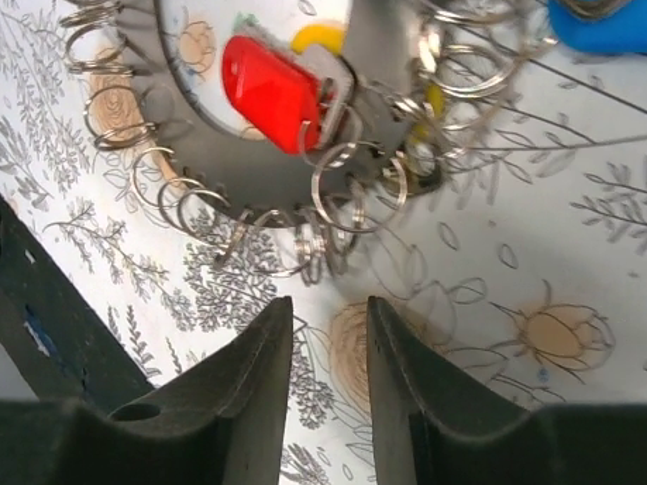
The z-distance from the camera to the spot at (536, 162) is 11.9 cm.
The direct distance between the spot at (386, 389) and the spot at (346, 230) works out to 6.8 cm.
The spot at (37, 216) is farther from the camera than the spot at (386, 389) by 20.1 cm.
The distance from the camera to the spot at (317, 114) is 14.2 cm.
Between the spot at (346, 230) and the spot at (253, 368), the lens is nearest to the spot at (253, 368).
